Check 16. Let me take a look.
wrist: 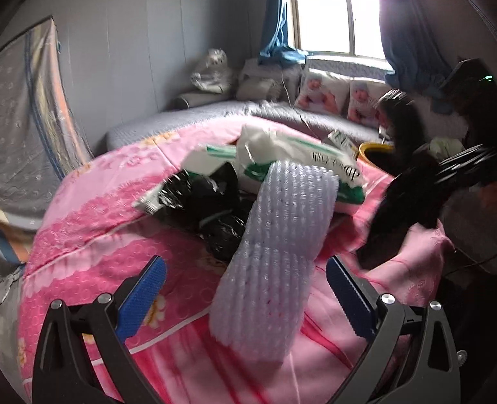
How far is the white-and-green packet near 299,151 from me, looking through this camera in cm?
21.4 centimeters.
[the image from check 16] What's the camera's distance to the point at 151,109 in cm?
169.3 centimeters.
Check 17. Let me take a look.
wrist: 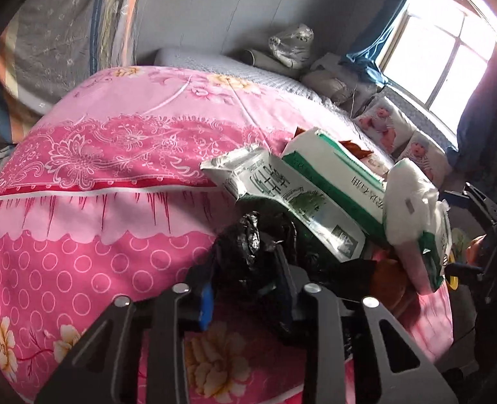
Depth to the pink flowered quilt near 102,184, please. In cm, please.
13.9 centimeters.
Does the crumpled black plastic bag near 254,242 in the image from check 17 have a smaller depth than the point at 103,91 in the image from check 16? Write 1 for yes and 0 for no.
1
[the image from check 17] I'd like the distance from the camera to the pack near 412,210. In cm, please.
11.5 centimeters.
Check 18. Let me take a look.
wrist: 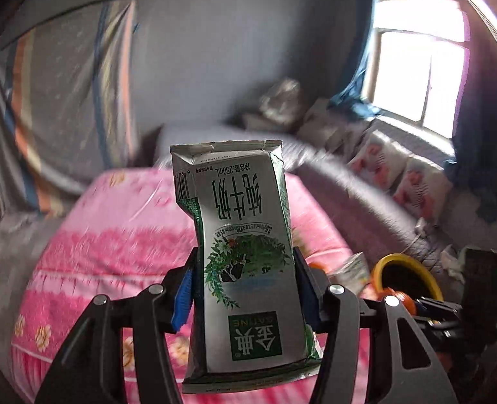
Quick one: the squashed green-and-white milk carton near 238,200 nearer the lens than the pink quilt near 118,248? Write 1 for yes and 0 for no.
1
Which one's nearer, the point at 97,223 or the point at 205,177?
The point at 205,177.
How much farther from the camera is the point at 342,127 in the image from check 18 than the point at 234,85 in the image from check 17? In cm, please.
121.0 centimeters.
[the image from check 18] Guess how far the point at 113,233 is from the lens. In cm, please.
35.3 centimeters.
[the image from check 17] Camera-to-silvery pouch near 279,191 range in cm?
17.6 centimeters.
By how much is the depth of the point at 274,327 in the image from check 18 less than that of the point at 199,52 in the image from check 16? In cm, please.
159.7 centimeters.
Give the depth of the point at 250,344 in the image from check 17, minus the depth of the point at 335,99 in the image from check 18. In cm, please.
-149.7 centimeters.
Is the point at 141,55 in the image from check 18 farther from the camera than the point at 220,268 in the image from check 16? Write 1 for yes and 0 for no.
1
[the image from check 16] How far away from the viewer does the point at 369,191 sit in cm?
27.5 centimeters.
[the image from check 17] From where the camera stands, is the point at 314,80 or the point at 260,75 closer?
The point at 260,75.
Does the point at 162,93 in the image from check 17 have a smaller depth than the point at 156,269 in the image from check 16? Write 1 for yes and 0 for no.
0
